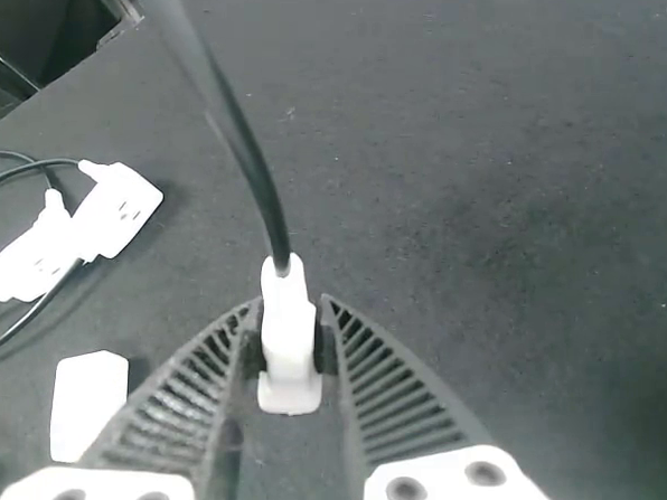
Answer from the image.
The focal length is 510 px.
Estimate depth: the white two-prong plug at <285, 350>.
It's roughly 12.3 centimeters from the lens.
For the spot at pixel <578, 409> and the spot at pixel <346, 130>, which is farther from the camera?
It's the spot at pixel <346, 130>.
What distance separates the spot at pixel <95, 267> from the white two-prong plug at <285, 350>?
Roughly 21.0 centimeters.
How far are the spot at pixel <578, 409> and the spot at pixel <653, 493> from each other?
Roughly 3.5 centimeters in a straight line.
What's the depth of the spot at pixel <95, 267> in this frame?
That's 29.1 centimeters.
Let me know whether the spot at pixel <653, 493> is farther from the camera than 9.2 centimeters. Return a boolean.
True
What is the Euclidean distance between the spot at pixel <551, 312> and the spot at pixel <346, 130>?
Somewhere around 13.8 centimeters.
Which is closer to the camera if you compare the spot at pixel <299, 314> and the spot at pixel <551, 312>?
The spot at pixel <299, 314> is nearer.
